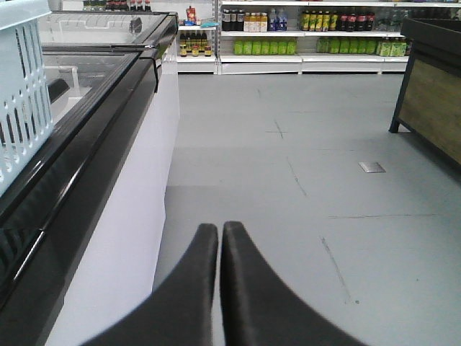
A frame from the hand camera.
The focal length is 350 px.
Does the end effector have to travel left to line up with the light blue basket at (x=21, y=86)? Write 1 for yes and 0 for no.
1

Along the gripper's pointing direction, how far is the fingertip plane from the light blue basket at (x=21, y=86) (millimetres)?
about 241 mm

